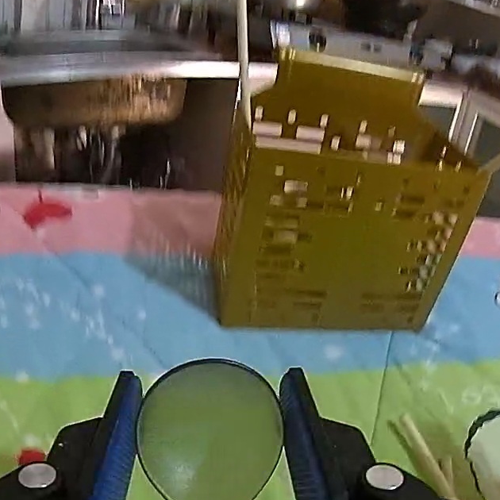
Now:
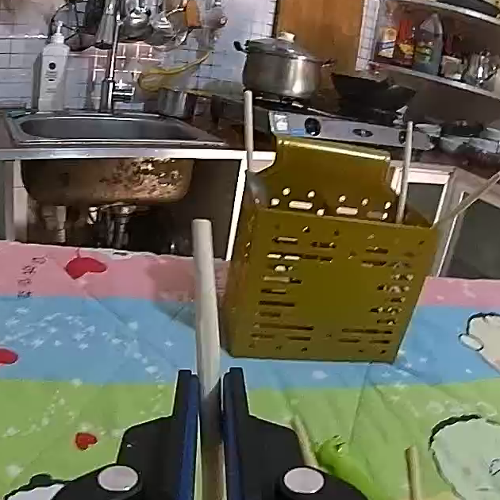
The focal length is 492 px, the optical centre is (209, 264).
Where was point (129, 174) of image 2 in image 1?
[118, 94]
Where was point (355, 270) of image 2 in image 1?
[382, 222]
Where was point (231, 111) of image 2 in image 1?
[228, 24]
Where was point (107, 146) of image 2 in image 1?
[93, 65]
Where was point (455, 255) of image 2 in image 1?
hidden
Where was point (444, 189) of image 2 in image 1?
[456, 112]
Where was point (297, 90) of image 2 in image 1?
[300, 2]
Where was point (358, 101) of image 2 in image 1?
[365, 16]
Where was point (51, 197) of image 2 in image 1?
[36, 121]
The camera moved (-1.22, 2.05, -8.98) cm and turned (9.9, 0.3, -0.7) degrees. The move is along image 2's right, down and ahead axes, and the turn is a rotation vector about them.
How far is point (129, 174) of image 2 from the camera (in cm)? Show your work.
Same point in image 1: (118, 94)
Lens distortion: too large to triangulate
Depth by eye: about 115.7 cm
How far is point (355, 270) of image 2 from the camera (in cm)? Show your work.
Same point in image 1: (382, 222)
Lens distortion: too large to triangulate
Depth by eye: about 36.6 cm
